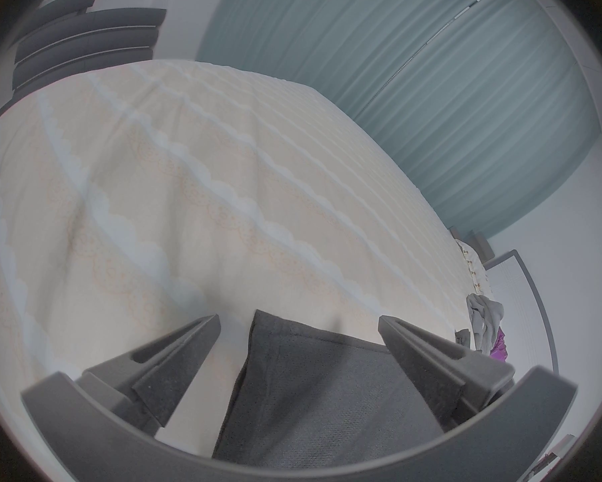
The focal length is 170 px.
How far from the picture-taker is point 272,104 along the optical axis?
0.919ft

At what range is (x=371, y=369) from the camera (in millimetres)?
112

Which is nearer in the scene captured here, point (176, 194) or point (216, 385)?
point (216, 385)

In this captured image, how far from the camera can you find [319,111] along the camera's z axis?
18.99 inches

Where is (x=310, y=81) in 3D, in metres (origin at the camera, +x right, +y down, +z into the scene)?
(0.068, -1.160, 0.971)

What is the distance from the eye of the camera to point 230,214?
11.6cm

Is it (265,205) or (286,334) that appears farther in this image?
(265,205)

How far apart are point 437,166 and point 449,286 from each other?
1.179 meters

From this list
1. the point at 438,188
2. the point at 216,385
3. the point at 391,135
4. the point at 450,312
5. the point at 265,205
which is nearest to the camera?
the point at 216,385

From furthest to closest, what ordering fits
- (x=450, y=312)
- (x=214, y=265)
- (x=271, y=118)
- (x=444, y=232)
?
(x=444, y=232), (x=450, y=312), (x=271, y=118), (x=214, y=265)

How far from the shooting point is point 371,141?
2.533 feet

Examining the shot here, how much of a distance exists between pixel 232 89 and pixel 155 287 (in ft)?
1.098

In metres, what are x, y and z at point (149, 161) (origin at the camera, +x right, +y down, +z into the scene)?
(-0.113, -0.058, 0.095)

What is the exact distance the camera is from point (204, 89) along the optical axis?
0.183 metres

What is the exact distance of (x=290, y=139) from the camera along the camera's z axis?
0.230 metres

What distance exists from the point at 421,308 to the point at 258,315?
0.806 ft

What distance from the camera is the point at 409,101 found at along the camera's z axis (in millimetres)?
850

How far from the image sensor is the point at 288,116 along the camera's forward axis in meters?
0.285

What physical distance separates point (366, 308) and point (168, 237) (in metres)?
0.165

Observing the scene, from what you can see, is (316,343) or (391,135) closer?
(316,343)

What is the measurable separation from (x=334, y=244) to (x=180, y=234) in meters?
0.129

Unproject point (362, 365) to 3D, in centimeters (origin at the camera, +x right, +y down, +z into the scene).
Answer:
(4.6, 9.3, 11.0)

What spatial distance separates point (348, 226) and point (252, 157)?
0.423 feet
